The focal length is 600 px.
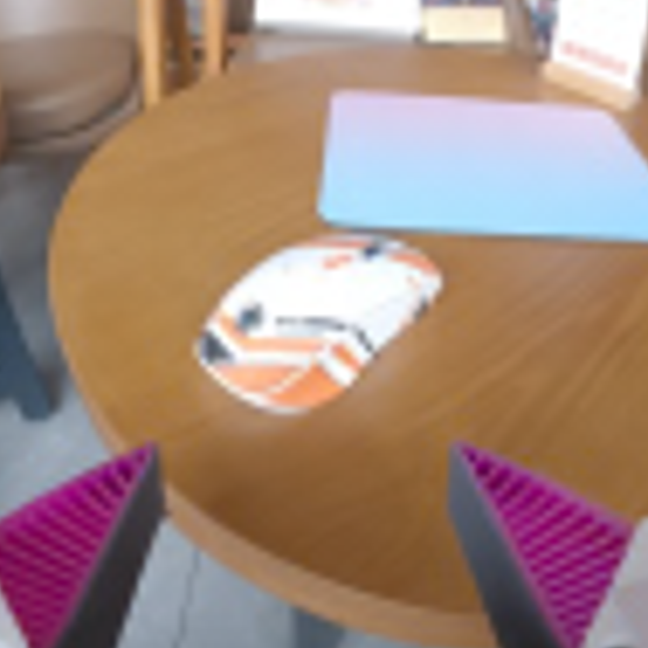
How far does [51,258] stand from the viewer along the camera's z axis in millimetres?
331

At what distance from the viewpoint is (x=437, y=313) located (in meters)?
0.30

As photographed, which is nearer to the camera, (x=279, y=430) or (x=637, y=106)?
(x=279, y=430)

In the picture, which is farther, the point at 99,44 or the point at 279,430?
the point at 99,44

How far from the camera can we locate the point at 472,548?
0.451 feet

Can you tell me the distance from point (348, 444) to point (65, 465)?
2.177 ft

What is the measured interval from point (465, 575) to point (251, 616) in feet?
1.77

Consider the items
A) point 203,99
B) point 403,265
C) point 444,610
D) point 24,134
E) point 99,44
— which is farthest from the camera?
point 99,44

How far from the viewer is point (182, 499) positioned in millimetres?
224

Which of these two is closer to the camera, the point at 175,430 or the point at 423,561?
the point at 423,561

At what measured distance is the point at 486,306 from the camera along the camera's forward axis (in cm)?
30.9

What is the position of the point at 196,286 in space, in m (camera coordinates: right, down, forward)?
(-0.068, -0.019, 0.317)

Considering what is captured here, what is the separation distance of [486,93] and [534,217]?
0.21 meters

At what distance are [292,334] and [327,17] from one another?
2.830 feet

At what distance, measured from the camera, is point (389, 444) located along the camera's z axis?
0.25 meters

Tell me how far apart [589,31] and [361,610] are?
0.55 metres

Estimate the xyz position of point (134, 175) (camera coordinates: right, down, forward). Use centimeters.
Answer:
(-13.3, -10.1, 39.8)

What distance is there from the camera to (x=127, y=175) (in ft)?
1.31

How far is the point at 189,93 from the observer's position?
50.7cm

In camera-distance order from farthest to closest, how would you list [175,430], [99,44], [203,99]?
[99,44] → [203,99] → [175,430]

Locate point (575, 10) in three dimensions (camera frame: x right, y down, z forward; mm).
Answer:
(257, -303, 507)

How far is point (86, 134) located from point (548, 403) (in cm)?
77.1

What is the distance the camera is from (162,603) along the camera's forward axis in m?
0.66
